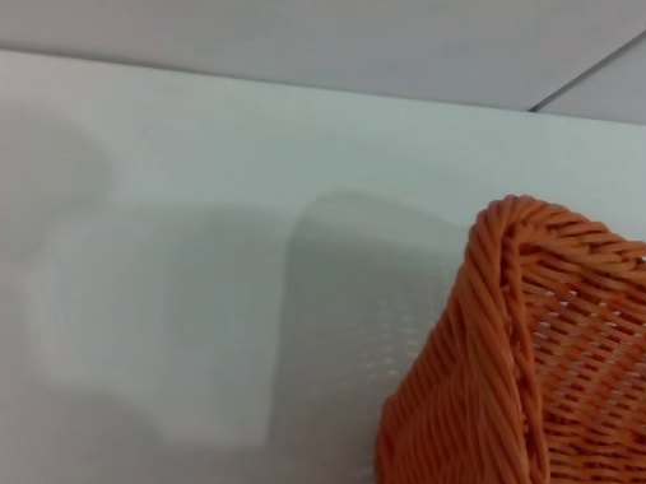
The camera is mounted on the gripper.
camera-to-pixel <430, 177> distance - 349 mm
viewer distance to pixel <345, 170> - 327 mm
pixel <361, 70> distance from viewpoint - 330 mm
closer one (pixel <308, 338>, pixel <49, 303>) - pixel <49, 303>
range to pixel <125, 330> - 255 mm
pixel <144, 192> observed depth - 278 mm
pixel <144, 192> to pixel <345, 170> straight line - 90 mm
